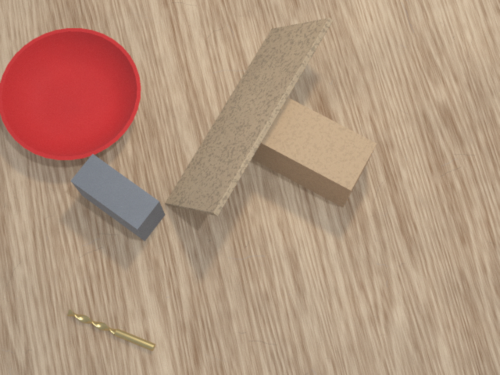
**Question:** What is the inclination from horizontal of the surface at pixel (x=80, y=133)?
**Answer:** 3°

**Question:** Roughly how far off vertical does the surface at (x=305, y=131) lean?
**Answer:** 90°

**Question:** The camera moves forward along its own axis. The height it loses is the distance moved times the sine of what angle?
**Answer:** 74°

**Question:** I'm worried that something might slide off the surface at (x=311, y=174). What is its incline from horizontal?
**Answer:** 90°

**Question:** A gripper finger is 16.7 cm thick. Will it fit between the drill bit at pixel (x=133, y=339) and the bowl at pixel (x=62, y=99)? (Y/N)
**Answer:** N

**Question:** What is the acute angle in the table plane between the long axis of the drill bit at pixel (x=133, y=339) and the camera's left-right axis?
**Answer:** 22°

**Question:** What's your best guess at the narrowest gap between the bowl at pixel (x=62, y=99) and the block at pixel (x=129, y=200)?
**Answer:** 0.5 cm

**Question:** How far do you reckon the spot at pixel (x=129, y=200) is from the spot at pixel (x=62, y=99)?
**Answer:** 11.7 cm

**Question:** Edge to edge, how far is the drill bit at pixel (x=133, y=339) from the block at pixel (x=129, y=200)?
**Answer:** 6.7 cm

